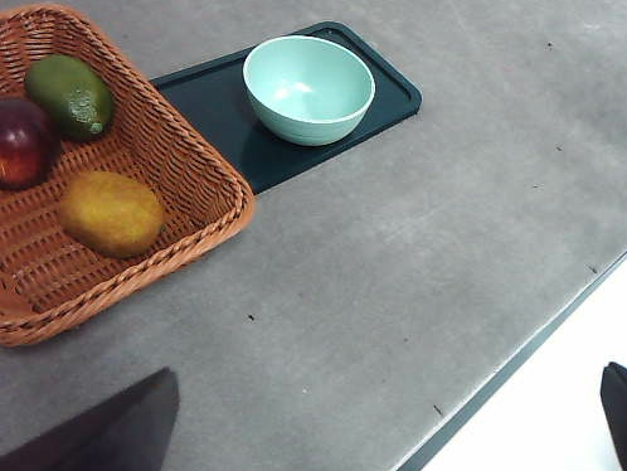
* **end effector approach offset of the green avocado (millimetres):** 359
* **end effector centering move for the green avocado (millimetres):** left: 259, up: 30
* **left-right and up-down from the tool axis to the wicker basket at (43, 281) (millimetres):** left: 251, down: 98
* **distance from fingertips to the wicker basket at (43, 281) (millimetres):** 382
